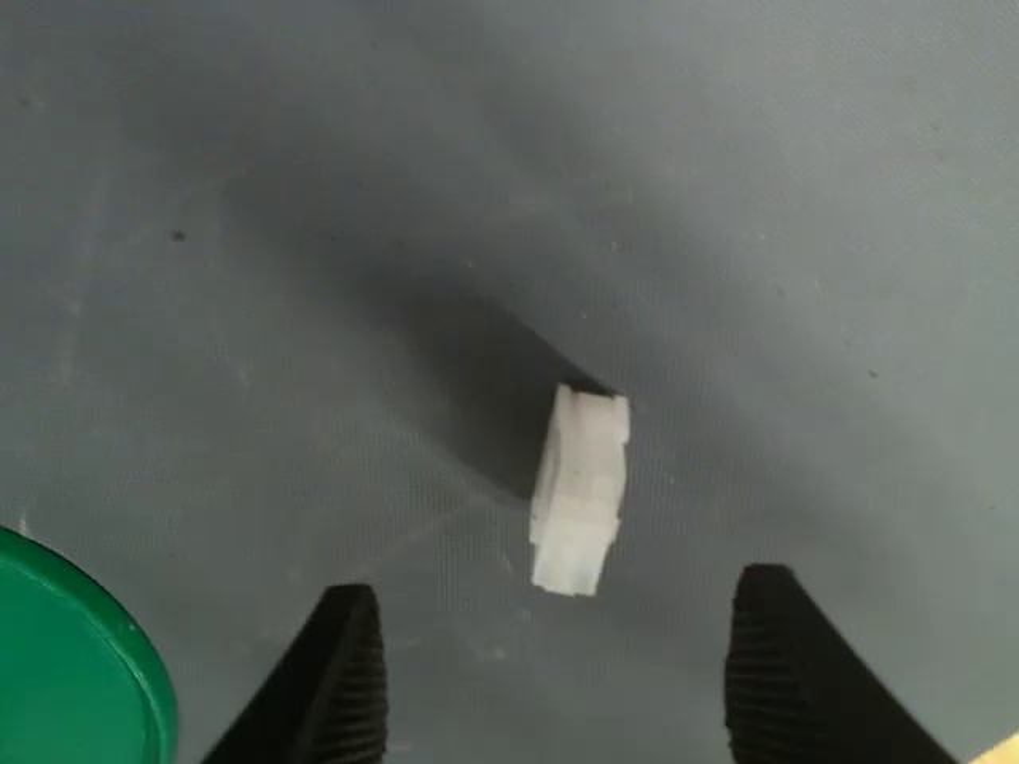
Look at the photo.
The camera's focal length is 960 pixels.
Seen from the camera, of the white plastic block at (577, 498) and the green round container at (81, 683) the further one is the green round container.
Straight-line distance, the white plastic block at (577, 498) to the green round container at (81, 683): 11.5 centimetres.
